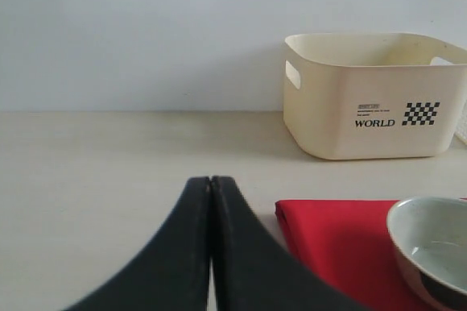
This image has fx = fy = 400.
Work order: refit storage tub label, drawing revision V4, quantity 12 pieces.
How much should the hand move in the plane perpendicular to the gripper's axis to point right at the bowl at (430, 246), in centimetres? Roughly is fine.

Right: 19 cm, then down: 17 cm.

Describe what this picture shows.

A dark gripper points over a pale surface with a cream basket marked "WORLD" at the back and a pale bowl on a flat red item at the right.

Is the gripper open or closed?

It looks closed.

Tell me whether the jaws would still fall short of the bowl at (430, 246) once pushed 31 cm along their axis. Yes or no?

No.

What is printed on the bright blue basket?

The basket is cream, not blue.

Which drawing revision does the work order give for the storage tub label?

The work order gives drawing revision V4.

